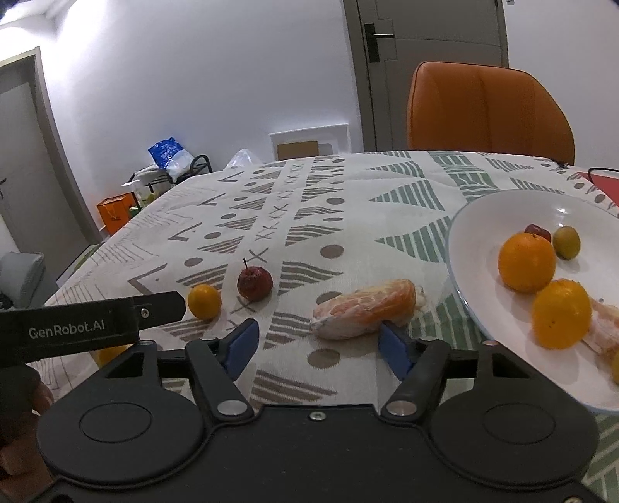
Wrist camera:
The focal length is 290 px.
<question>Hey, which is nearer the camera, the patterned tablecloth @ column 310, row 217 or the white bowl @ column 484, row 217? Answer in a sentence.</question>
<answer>Comparing the patterned tablecloth @ column 310, row 217 with the white bowl @ column 484, row 217, the nearer to the camera is the white bowl.</answer>
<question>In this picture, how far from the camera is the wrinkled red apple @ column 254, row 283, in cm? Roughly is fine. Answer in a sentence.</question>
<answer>The wrinkled red apple @ column 254, row 283 is at a depth of 20 centimetres.</answer>
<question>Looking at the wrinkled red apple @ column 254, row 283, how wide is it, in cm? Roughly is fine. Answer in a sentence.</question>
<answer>The span of the wrinkled red apple @ column 254, row 283 from edge to edge is 3 centimetres.</answer>
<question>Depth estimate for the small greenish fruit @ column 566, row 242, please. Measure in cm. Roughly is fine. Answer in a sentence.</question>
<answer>The depth of the small greenish fruit @ column 566, row 242 is 17 centimetres.</answer>
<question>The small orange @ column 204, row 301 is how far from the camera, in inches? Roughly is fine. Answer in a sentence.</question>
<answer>The small orange @ column 204, row 301 has a depth from the camera of 8 inches.</answer>
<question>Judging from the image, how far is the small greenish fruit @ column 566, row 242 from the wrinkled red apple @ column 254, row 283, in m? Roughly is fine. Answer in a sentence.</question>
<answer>A straight line from the small greenish fruit @ column 566, row 242 to the wrinkled red apple @ column 254, row 283 would be 0.25 metres long.</answer>
